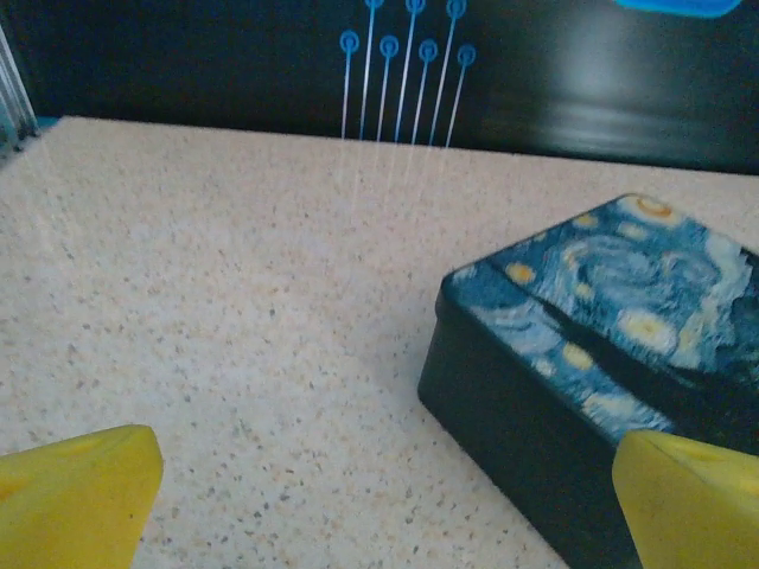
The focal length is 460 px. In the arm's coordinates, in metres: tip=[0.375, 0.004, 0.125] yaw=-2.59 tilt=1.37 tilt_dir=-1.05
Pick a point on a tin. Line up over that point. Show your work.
Tin: at (592, 357)
Where the gripper would land: below the picture
Gap right in the picture ~ 0.082 m
Gap up in the picture ~ 0.067 m
Picture right, in the arm's axes = (cos(yaw), sin(yaw)) = (cos(-2.59), sin(-2.59)) = (-0.852, -0.524)
Picture up, in the arm's axes = (-sin(yaw), cos(yaw)) = (0.524, -0.852)
Move = gap right * picture right + gap up * picture up = 0.082 * (-0.852, -0.524) + 0.067 * (0.524, -0.852) = (-0.035, -0.100) m
Target = tip + move = (0.375, 0.004) + (-0.035, -0.100) = (0.340, -0.096) m
Length of the move = sqrt((-0.035)**2 + (-0.100)**2) = 0.106 m
Lined up before moving (within 0.02 m)? 0.106 >= 0.02, so no
